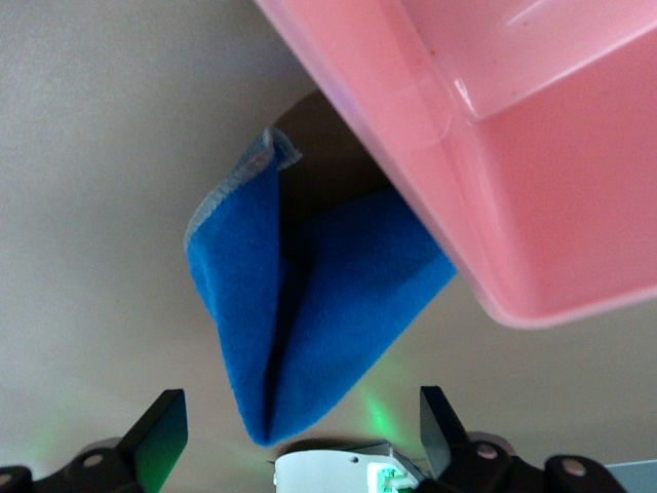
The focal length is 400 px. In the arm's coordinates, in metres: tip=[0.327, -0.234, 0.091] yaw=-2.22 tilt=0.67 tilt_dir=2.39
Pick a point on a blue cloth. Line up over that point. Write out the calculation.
Blue cloth: at (306, 303)
Spot straight below the gripper: (308, 359)
Error right in the picture: about -0.003 m
Error up in the picture: about 0.011 m
Picture right, in the arm's axes = (cos(yaw), sin(yaw)) = (cos(-2.22), sin(-2.22)) = (-0.605, -0.797)
Picture up, in the arm's axes = (-sin(yaw), cos(yaw)) = (0.797, -0.605)
Move = error right * picture right + error up * picture up = -0.003 * (-0.605, -0.797) + 0.011 * (0.797, -0.605) = (0.011, -0.004) m
New position = tip + move = (0.327, -0.234) + (0.011, -0.004) = (0.338, -0.238) m
Distance to move = sqrt(0.011^2 + (-0.004)^2) = 0.012 m
Lined up before the move (within 0.02 m)? 0.012 < 0.02, so yes
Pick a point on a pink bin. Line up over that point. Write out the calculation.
Pink bin: at (505, 112)
Spot straight below the gripper: (308, 359)
Error right in the picture: about 0.079 m
Error up in the picture: about 0.080 m
Picture right, in the arm's axes = (cos(yaw), sin(yaw)) = (cos(-2.22), sin(-2.22)) = (-0.605, -0.797)
Picture up, in the arm's axes = (-sin(yaw), cos(yaw)) = (0.797, -0.605)
Move = error right * picture right + error up * picture up = 0.079 * (-0.605, -0.797) + 0.080 * (0.797, -0.605) = (0.016, -0.111) m
New position = tip + move = (0.327, -0.234) + (0.016, -0.111) = (0.343, -0.345) m
Distance to move = sqrt(0.016^2 + (-0.111)^2) = 0.112 m
Lined up before the move (within 0.02 m)? 0.112 >= 0.02, so no
